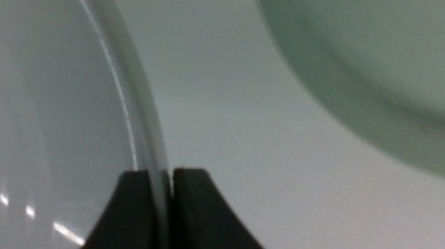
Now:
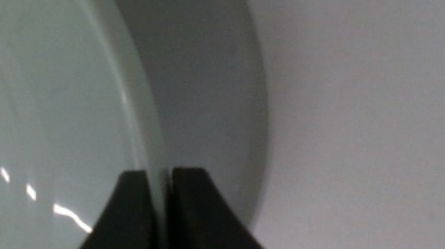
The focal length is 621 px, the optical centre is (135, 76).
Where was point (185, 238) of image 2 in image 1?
on the gripper
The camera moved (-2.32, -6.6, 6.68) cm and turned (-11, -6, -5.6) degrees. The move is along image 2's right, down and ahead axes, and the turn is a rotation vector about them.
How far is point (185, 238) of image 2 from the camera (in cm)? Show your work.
Same point in image 1: it moves with the camera, so can't triangulate
Depth ~ 9.5 cm
